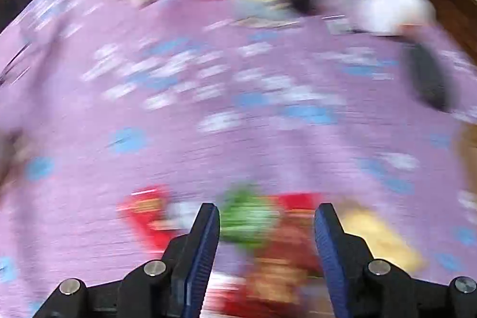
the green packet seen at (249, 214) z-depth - 19.4 centimeters.
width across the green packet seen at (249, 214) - 3.6 centimeters.
